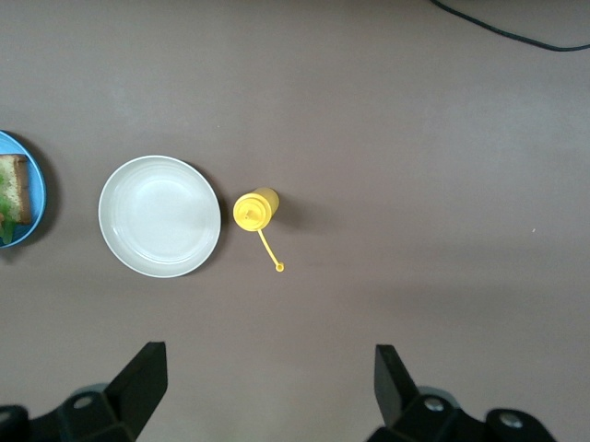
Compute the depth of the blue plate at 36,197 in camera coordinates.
The blue plate at 36,197 sits about 23.0 in away.
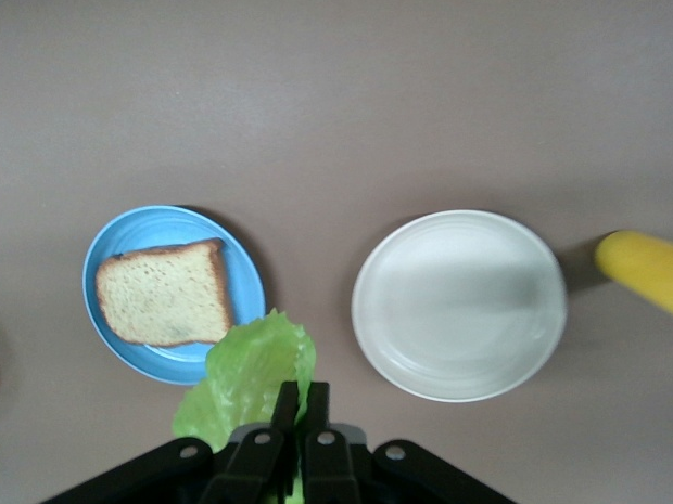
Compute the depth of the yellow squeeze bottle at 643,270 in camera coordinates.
The yellow squeeze bottle at 643,270 sits about 13.0 in away.
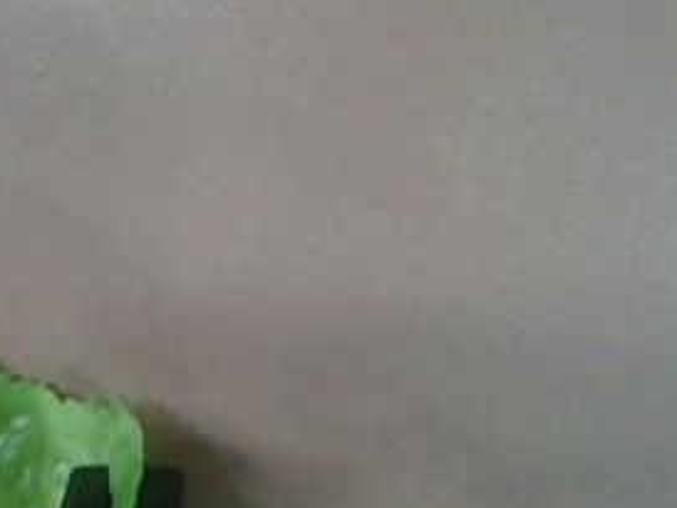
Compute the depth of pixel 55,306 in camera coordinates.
Pixel 55,306 sits about 6.4 in away.
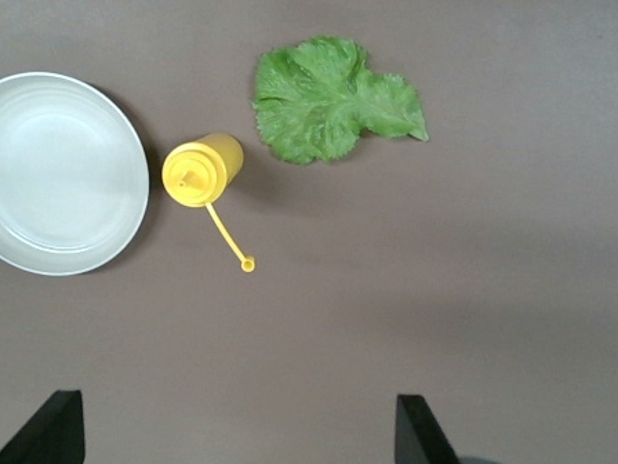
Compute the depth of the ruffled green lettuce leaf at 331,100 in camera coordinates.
The ruffled green lettuce leaf at 331,100 sits about 19.5 in away.
